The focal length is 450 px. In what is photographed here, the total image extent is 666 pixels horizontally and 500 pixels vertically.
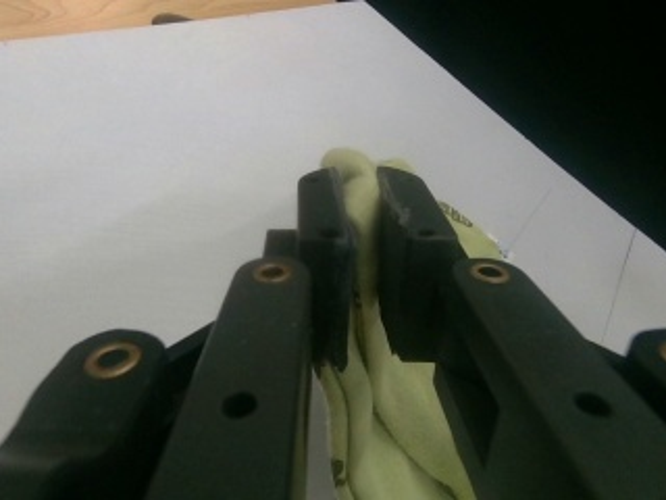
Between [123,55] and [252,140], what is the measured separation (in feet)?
0.335

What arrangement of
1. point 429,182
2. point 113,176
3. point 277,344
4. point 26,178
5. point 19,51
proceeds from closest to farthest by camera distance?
point 277,344 → point 26,178 → point 113,176 → point 19,51 → point 429,182

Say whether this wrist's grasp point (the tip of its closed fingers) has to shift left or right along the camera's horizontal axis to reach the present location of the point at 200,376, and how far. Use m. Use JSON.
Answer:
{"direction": "left", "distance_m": 0.020}

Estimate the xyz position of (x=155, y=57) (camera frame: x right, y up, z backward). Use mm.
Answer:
(-123, 133, -308)

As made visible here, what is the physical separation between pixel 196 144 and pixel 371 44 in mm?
275

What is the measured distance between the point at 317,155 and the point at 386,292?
0.768ft

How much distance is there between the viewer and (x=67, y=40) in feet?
0.920

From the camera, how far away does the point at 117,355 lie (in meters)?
0.065

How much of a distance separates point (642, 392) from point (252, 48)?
372 millimetres

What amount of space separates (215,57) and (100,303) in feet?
0.731

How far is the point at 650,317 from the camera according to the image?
0.376 metres

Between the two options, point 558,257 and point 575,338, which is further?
point 558,257

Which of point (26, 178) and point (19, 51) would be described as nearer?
point (26, 178)

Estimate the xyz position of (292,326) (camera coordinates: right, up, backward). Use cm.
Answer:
(-0.6, -1.1, -6.7)

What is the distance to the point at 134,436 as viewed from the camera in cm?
5.4

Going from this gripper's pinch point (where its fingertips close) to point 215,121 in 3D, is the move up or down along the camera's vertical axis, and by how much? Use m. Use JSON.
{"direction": "up", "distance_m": 0.079}

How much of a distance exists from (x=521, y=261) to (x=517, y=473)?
31.3cm

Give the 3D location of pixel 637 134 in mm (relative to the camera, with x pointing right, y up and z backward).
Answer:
(519, 197, -774)

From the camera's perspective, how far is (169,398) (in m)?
0.067

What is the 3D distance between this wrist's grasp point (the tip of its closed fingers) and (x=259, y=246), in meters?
0.148

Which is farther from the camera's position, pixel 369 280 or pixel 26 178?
pixel 26 178

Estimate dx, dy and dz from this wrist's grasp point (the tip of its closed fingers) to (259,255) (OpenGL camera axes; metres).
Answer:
(-0.043, -0.007, -0.137)

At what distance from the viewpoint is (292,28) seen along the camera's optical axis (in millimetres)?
417

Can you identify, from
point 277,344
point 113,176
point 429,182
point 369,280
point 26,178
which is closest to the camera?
point 277,344

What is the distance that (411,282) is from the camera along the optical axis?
0.088 m

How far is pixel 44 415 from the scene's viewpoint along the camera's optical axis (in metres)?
0.053

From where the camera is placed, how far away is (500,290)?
76 millimetres
